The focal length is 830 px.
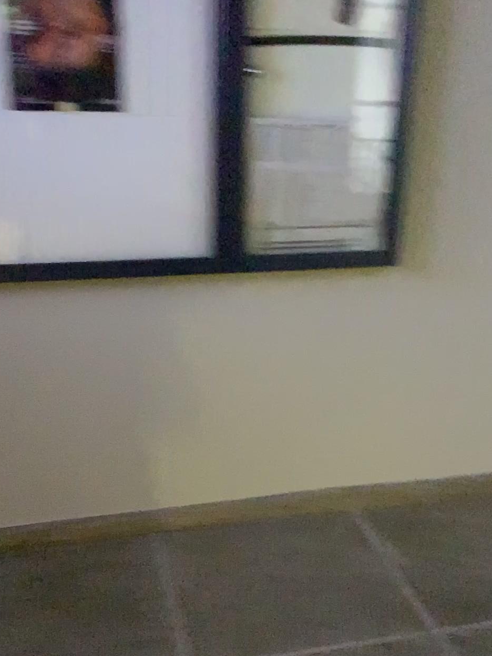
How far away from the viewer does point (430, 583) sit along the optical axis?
244 cm

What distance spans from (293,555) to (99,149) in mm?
1345

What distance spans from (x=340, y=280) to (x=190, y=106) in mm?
711

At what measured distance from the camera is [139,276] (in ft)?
8.03

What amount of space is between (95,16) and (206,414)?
47.6 inches

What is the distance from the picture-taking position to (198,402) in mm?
2637

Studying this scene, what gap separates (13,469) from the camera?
2.55m

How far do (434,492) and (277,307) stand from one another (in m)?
0.92

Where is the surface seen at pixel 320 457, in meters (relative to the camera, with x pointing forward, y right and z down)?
(2.82, 0.25, 0.44)

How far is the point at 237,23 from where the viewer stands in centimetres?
229

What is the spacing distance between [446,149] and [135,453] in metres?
1.35

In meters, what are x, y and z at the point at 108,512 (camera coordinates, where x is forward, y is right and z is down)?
(2.67, -0.44, 0.59)

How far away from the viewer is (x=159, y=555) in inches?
101

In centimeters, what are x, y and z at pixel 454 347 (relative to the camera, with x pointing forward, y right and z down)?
(281, 71, 7)

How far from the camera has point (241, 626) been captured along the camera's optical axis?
2.26 metres

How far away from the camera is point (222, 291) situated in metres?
2.54

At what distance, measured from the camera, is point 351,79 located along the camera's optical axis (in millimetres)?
2413
